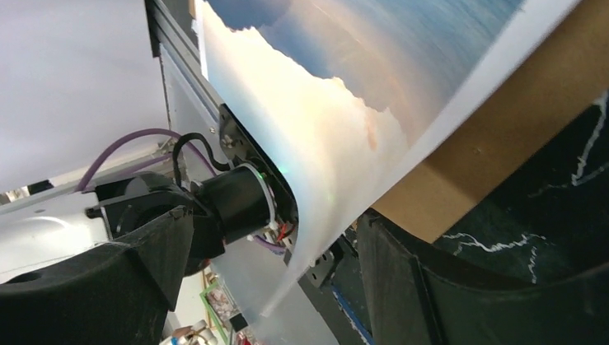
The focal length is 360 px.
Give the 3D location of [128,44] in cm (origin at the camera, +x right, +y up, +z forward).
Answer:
(-24.2, 17.6, 47.7)

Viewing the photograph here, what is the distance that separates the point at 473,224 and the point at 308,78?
0.409 ft

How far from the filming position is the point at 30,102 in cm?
45.3

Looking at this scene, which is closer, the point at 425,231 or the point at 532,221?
the point at 532,221

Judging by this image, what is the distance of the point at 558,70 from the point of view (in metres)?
0.113

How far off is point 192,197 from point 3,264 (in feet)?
0.431

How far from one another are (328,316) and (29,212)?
26.2 centimetres

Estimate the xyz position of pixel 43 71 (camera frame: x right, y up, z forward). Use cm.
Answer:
(-33.1, 12.9, 43.5)

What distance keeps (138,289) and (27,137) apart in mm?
530

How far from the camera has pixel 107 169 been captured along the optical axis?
609mm

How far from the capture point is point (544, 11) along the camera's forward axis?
110 mm

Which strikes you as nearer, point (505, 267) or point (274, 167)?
point (505, 267)

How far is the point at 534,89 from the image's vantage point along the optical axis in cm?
12.1

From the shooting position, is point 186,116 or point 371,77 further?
point 186,116

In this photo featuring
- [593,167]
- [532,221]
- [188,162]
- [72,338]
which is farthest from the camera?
[188,162]

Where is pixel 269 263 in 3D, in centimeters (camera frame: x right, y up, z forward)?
(-4.4, -11.1, 43.6)

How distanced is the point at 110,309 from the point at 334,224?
194 millimetres

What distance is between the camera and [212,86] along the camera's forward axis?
0.384 meters

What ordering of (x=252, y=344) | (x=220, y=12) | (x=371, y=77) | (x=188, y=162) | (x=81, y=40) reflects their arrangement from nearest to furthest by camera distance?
(x=371, y=77)
(x=220, y=12)
(x=81, y=40)
(x=188, y=162)
(x=252, y=344)

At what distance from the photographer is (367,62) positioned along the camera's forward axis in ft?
0.580

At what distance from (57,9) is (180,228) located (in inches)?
16.29

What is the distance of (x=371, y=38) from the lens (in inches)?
6.68

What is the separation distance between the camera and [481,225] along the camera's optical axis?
16.0 centimetres
